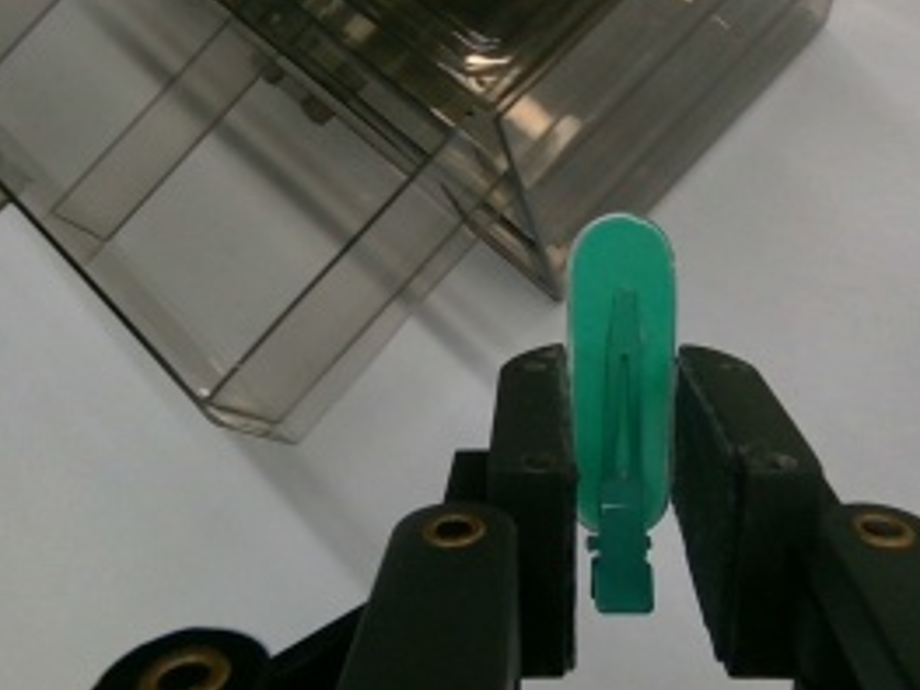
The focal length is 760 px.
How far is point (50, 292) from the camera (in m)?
0.272
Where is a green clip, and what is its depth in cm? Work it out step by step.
Position in the image: (620, 278)
Opposite edges: (622, 215), (622, 611)
Span in the image = 611 - 215 = 396 px
Real span ≈ 4.8 cm
Distance = focal length × real span / span in the image = 760 × 4.8 / 396 = 9.2 cm
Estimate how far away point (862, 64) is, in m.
0.251
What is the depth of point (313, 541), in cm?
23.3
